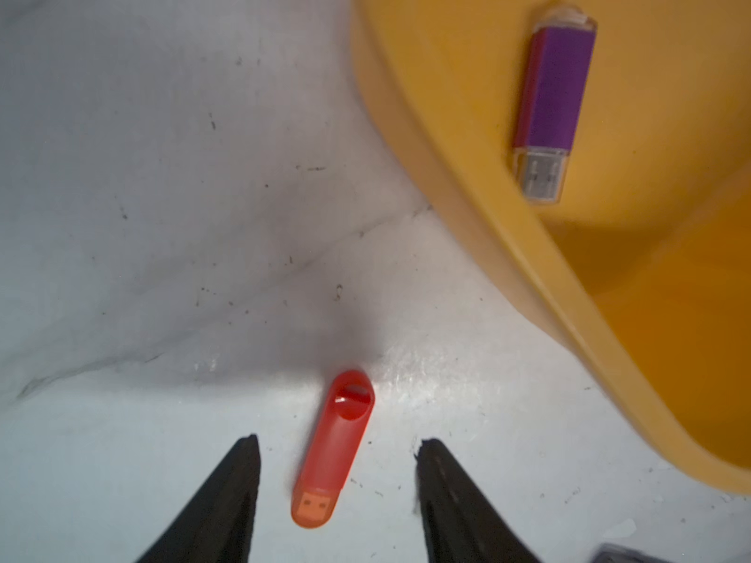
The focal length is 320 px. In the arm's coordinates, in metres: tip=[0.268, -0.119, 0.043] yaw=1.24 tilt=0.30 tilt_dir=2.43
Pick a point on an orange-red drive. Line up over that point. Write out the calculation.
Orange-red drive: at (342, 419)
Going straight down, the gripper lands at: (338, 414)
Gap right in the picture ≈ 0.002 m
Gap up in the picture ≈ -0.002 m
Picture right, in the arm's axes = (cos(yaw), sin(yaw)) = (cos(1.24), sin(1.24)) = (0.325, 0.946)
Picture up, in the arm's axes = (-sin(yaw), cos(yaw)) = (-0.946, 0.325)
Move = gap right × picture right + gap up × picture up = 0.002 × (0.325, 0.946) + (-0.002) × (-0.946, 0.325) = (0.003, 0.001) m
Goal = tip + move = (0.268, -0.119) + (0.003, 0.001) = (0.271, -0.118) m
Length of the move = √(0.003² + 0.001²) = 0.003 m
Lined up before moving (within 0.02 m)? 0.003 < 0.02, so yes
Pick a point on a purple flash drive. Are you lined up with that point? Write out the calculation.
Purple flash drive: at (564, 30)
Going straight down, the gripper lands at: (338, 414)
Gap right in the picture ≈ 0.065 m
Gap up in the picture ≈ 0.115 m
Picture right, in the arm's axes = (cos(yaw), sin(yaw)) = (cos(1.24), sin(1.24)) = (0.325, 0.946)
Picture up, in the arm's axes = (-sin(yaw), cos(yaw)) = (-0.946, 0.325)
Move = gap right × picture right + gap up × picture up = 0.065 × (0.325, 0.946) + 0.115 × (-0.946, 0.325) = (-0.088, 0.099) m
Goal = tip + move = (0.268, -0.119) + (-0.088, 0.099) = (0.180, -0.020) m
Length of the move = √((-0.088)² + 0.099²) = 0.132 m
Lined up (within 0.02 m)? 0.132 ≥ 0.02, so no
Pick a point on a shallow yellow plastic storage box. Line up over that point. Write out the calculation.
Shallow yellow plastic storage box: at (652, 270)
Going straight down, the gripper lands at: (338, 414)
Gap right in the picture ≈ 0.115 m
Gap up in the picture ≈ 0.047 m
Picture right, in the arm's axes = (cos(yaw), sin(yaw)) = (cos(1.24), sin(1.24)) = (0.325, 0.946)
Picture up, in the arm's axes = (-sin(yaw), cos(yaw)) = (-0.946, 0.325)
Move = gap right × picture right + gap up × picture up = 0.115 × (0.325, 0.946) + 0.047 × (-0.946, 0.325) = (-0.007, 0.124) m
Goal = tip + move = (0.268, -0.119) + (-0.007, 0.124) = (0.261, 0.005) m
Length of the move = √((-0.007)² + 0.124²) = 0.124 m
Lined up before moving (within 0.02 m)? 0.124 ≥ 0.02, so no
